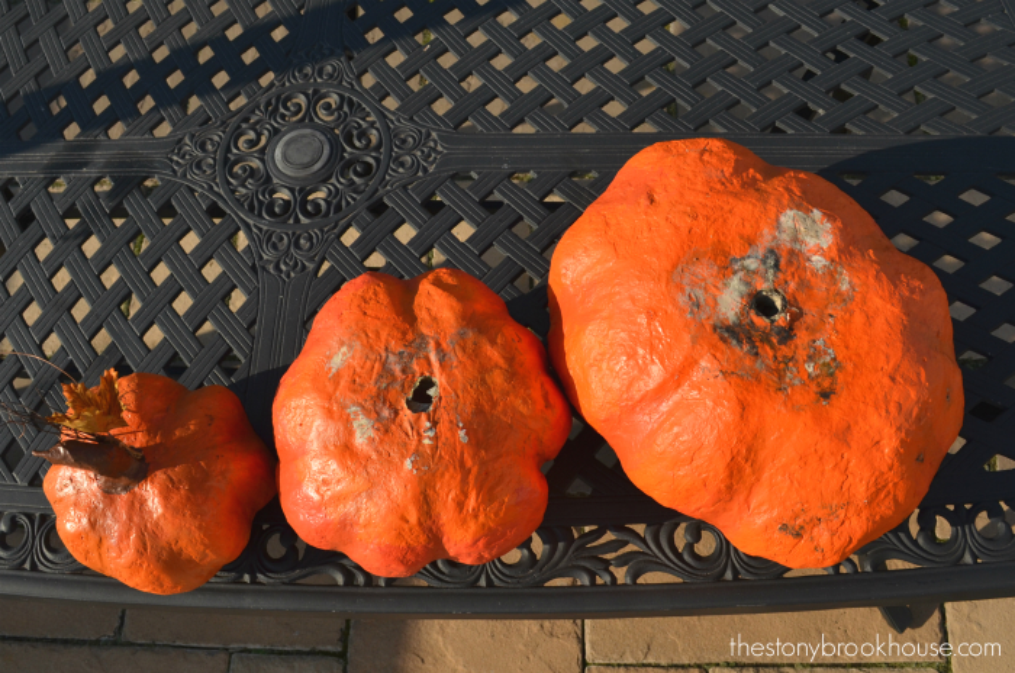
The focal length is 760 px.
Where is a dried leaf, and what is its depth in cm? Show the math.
Pixel: (92, 406)
Opposite edges: (47, 419), (119, 398)
Size in the image = √((119 - 47)² + (419 - 398)²) = 75 px
Physical size ≈ 5.1 cm
Depth = focal length · physical size / size in the image = 760 · 5.1 / 75 = 51.7 cm
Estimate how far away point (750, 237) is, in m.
0.51
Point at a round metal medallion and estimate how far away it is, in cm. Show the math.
Pixel: (303, 155)
Opposite edges: (219, 184), (387, 128)
Size in the image = √((387 - 219)² + (184 - 128)²) = 177 px
Physical size ≈ 16.9 cm
Depth = focal length · physical size / size in the image = 760 · 16.9 / 177 = 72.6 cm
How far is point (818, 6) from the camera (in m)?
0.76
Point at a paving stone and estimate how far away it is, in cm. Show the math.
Pixel: (763, 634)
Opposite edges: (586, 640), (943, 637)
Size in the image = √((943 - 586)² + (640 - 637)²) = 357 px
Physical size ≈ 43.9 cm
Depth = focal length · physical size / size in the image = 760 · 43.9 / 357 = 93.5 cm
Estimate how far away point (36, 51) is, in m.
0.80
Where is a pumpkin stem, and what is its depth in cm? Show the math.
Pixel: (102, 461)
Opposite edges: (32, 451), (147, 473)
Size in the image = √((147 - 32)² + (473 - 451)²) = 117 px
Physical size ≈ 8.0 cm
Depth = focal length · physical size / size in the image = 760 · 8.0 / 117 = 52.0 cm
